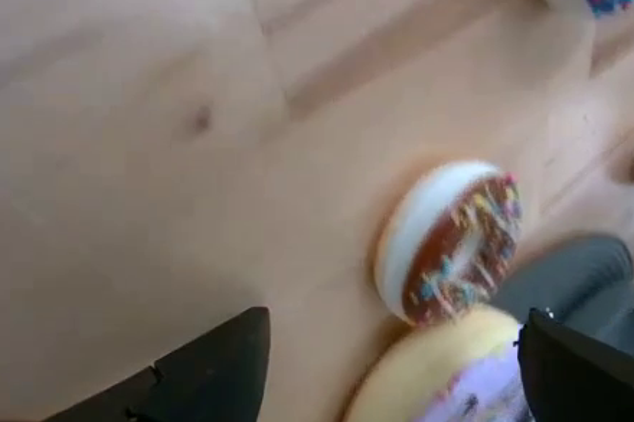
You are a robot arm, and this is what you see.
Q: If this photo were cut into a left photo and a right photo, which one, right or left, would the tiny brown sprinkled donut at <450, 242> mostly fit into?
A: right
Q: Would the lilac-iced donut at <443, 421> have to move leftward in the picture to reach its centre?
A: yes
